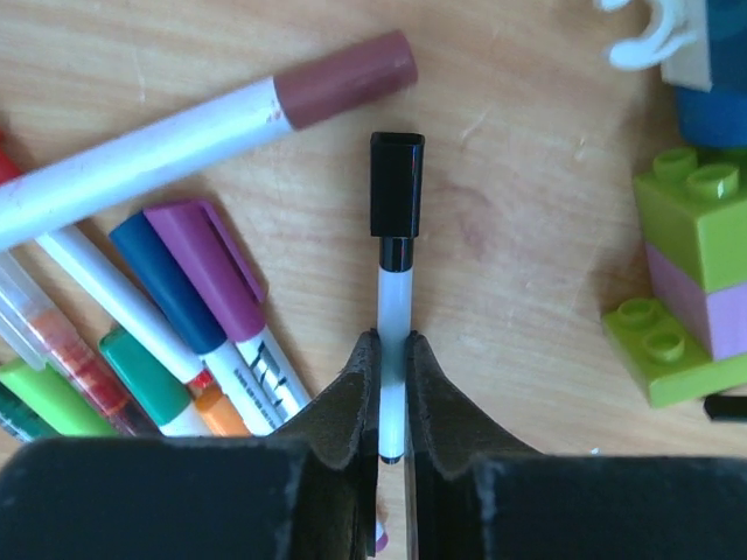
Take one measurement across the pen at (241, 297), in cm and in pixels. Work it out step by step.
Actual span: about 1.4 cm
Edge pixels: (214, 316), (259, 286)
Span in pixels = sqrt((259 - 214)^2 + (316 - 286)^2) = 54 px
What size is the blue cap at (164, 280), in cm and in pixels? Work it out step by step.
Actual span: about 4.0 cm
Edge pixels: (124, 222), (211, 349)
Span in pixels = sqrt((211 - 124)^2 + (349 - 222)^2) = 154 px
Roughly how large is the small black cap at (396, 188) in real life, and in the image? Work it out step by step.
Actual span: about 2.4 cm
Edge pixels: (395, 237), (398, 133)
Span in pixels = sqrt((398 - 395)^2 + (237 - 133)^2) = 104 px
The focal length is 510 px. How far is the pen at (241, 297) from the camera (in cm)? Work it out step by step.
Distance from the camera = focal length * actual span / span in pixels = 510 * 1.4 / 54 = 13.2 cm
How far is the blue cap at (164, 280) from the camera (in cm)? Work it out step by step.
Distance from the camera = focal length * actual span / span in pixels = 510 * 4.0 / 154 = 13.2 cm
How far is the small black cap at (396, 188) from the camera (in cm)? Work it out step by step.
Distance from the camera = focal length * actual span / span in pixels = 510 * 2.4 / 104 = 11.8 cm
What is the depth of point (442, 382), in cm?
10.5
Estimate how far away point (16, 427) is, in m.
0.153
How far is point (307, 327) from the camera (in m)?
0.149
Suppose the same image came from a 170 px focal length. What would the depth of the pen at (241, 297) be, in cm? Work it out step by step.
Distance from the camera = focal length * actual span / span in pixels = 170 * 1.4 / 54 = 4.4 cm
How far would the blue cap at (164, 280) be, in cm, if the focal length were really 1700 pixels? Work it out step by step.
Distance from the camera = focal length * actual span / span in pixels = 1700 * 4.0 / 154 = 44.2 cm
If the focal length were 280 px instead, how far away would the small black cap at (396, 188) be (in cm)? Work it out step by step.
Distance from the camera = focal length * actual span / span in pixels = 280 * 2.4 / 104 = 6.5 cm
